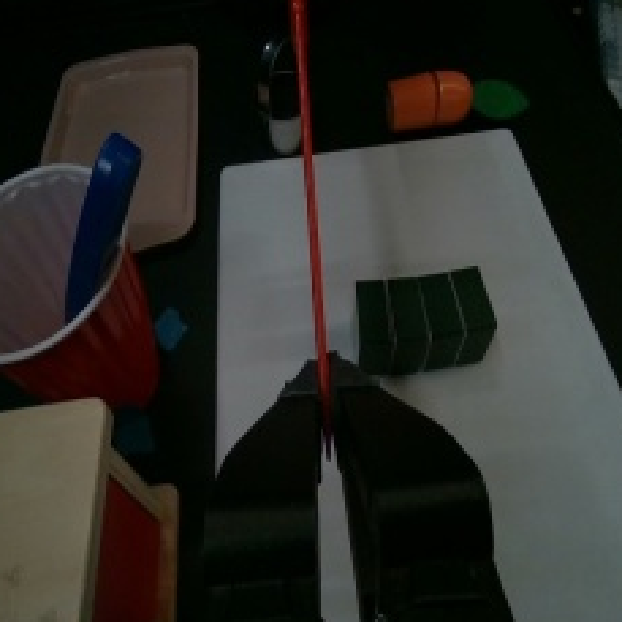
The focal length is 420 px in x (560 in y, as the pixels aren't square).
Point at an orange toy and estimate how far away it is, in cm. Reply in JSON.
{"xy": [433, 93], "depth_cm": 37.4}
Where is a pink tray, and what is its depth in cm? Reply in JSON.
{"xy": [118, 110], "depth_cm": 43.1}
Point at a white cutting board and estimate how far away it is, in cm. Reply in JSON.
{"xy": [506, 234], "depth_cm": 33.7}
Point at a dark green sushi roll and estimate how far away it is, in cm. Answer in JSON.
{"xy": [422, 321], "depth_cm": 26.4}
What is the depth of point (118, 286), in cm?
22.6
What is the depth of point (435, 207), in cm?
35.2
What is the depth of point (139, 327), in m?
0.26
